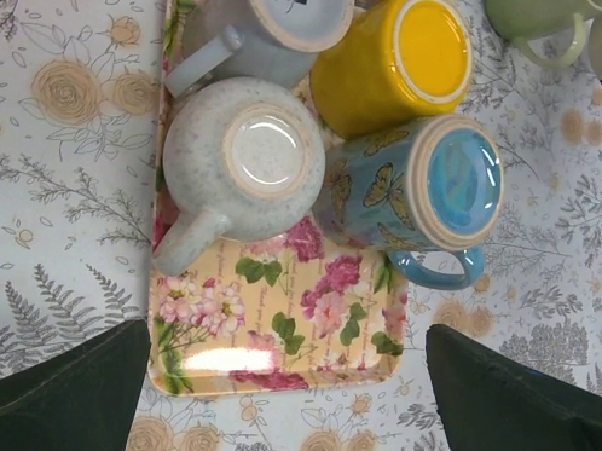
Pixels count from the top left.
Q1. How far should the hand move laterally to line up with the floral tray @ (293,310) in mm? Reply in plain English.
A1. Seen from the wrist camera, the floral tray is offset from the fingertips by 3 millimeters right.

Q2. Must the end effector translate rightward to align with the green mug @ (526,12)? (yes/no)
A2. yes

Q3. After going 300 millimeters forward, am I still short of the floral tray? (yes/no)
A3. no

Q4. How far does the arm still need to advance before the fingertips are even with the yellow mug @ (400,67) in mm? Reply in plain English.
A4. The yellow mug @ (400,67) lies ahead of the gripper tips, along the gripper axis, by 209 millimeters.

Q5. How far from the tips of my gripper is the speckled white mug @ (244,146) in mm? Reply in plain English.
A5. The straight-line distance between the gripper tips and the speckled white mug @ (244,146) is 139 millimeters.

Q6. Estimate the left/right move needed to align the gripper with the yellow mug @ (400,67). (in mm) Reply in plain English.
A6. Laterally, the yellow mug @ (400,67) lies away from the gripper tips by 69 millimeters right.

